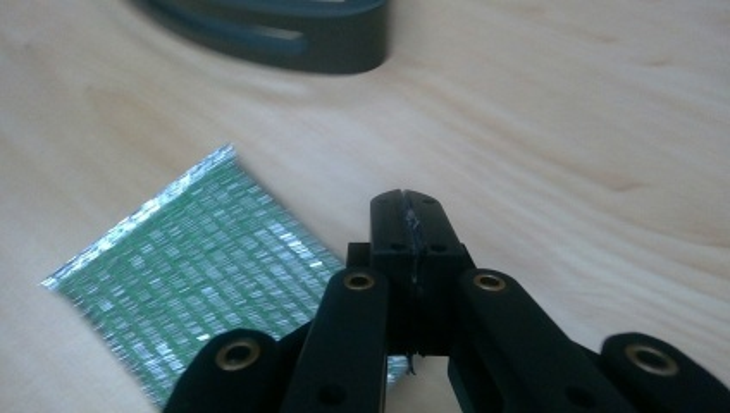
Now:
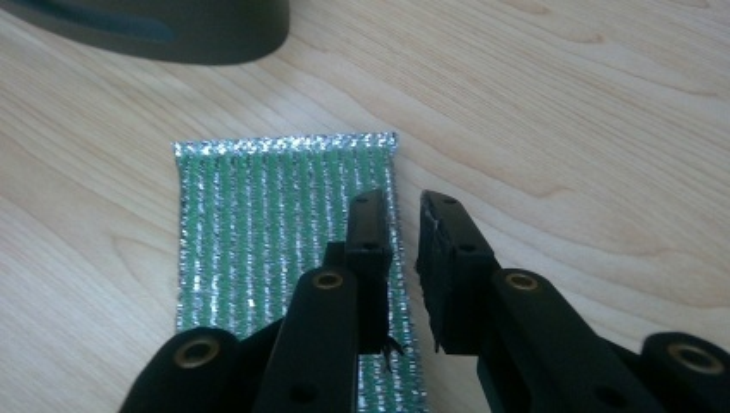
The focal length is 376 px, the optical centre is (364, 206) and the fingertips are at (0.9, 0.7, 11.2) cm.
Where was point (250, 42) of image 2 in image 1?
[360, 57]
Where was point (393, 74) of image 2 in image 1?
[481, 85]
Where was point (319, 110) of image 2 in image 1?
[419, 112]
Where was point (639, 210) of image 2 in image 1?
[719, 207]
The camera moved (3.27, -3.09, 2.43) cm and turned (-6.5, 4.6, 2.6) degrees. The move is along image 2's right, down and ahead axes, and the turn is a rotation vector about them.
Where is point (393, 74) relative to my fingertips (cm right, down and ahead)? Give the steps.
Match in image 1: (481, 85)
Lens distortion: small
Without the rotation = (481, 85) rotated by (6.5, -4.6, -2.6) degrees = (446, 34)
Parallax in x = 446 - 393 = 53 px
Pixels from centre = 446 - 364 = 82 px
Depth = (focal length * move right - pixels from centre * move ahead) / parallax = (376 * 3.27 - 82 * 2.43) / 53 = (1229.52 - 199.26) / 53 = 1030.26 / 53 = 19.4 cm
Right of the camera = (x - centre x) * depth / focal length = (393 - 364) * 19.4 / 376 = 1.5 cm
Down from the camera = (y - centre y) * depth / focal length = (74 - 206) * 19.4 / 376 = -6.8 cm
Offset = (right, down, depth) - fingertips = (1.5, -6.8, 19.4) - (0.9, 0.7, 11.2) = (0.6, -7.5, 8.2) cm
Between the fingers? no
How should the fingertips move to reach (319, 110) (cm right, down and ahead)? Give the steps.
Match in image 1: (419, 112)
Lens distortion: small
Without the rotation = (419, 112) rotated by (6.5, -4.6, -2.6) degrees = (384, 64)
Parallax in x = 384 - 319 = 65 px
Pixels from centre = 384 - 364 = 20 px
Depth = (focal length * move right - pixels from centre * move ahead) / parallax = (376 * 3.27 - 20 * 2.43) / 65 = (1229.52 - 48.6) / 65 = 1180.92 / 65 = 18.2 cm
Right of the camera = (x - centre x) * depth / focal length = (319 - 364) * 18.2 / 376 = -2.2 cm
Down from the camera = (y - centre y) * depth / focal length = (110 - 206) * 18.2 / 376 = -4.6 cm
Offset = (right, down, depth) - fingertips = (-2.2, -4.6, 18.2) - (0.9, 0.7, 11.2) = (-3.1, -5.3, 7.0) cm
Between the fingers? no
